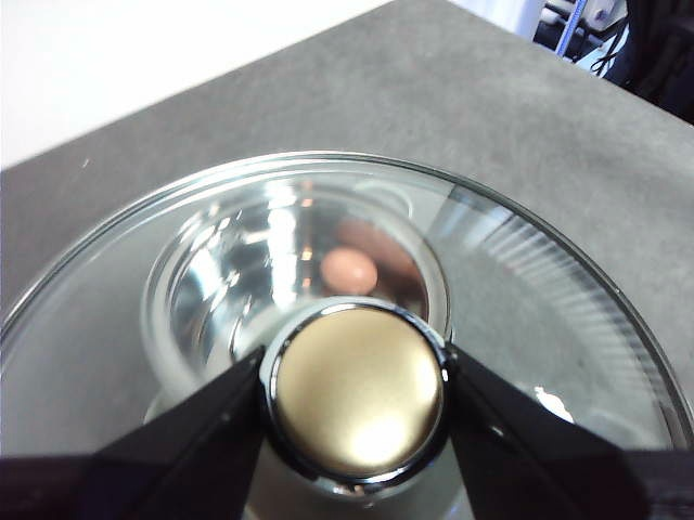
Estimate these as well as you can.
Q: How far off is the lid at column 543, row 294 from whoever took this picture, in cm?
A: 21.3 centimetres.
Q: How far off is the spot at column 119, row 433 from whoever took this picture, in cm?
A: 42.7 centimetres.
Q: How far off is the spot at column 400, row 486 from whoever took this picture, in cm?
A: 9.9 centimetres.
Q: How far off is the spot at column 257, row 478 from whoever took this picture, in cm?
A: 12.1 centimetres.
